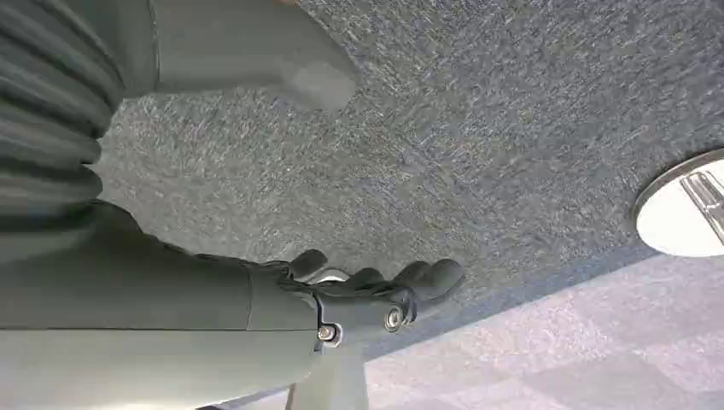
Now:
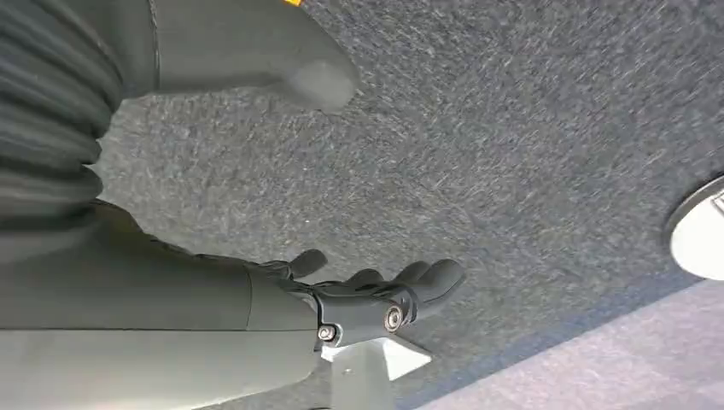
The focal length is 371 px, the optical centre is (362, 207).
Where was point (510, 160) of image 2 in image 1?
[499, 123]
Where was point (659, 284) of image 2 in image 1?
[620, 255]
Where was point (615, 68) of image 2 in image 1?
[615, 37]
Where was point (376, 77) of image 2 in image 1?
[372, 21]
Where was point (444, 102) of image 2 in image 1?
[440, 56]
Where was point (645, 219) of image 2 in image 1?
[618, 193]
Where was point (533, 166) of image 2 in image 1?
[520, 131]
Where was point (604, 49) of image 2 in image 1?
[608, 16]
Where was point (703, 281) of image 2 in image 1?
[659, 255]
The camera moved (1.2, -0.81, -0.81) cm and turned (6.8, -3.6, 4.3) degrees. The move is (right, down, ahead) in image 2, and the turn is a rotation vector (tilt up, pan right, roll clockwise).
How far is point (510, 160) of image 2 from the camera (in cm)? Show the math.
Match in image 1: (499, 123)
Lens distortion: small
With the camera's turn undone = (499, 123) rotated by (-6.8, 3.6, -4.3) degrees = (518, 156)
Disparity in x = 518 - 510 = 8 px, too small to triangulate
Depth ≈ 77.7 cm
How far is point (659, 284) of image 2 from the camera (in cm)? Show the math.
Match in image 1: (620, 255)
Lens distortion: small
With the camera's turn undone = (620, 255) rotated by (-6.8, 3.6, -4.3) degrees = (667, 282)
Disparity in x = 667 - 659 = 8 px, too small to triangulate
Depth ≈ 96.6 cm
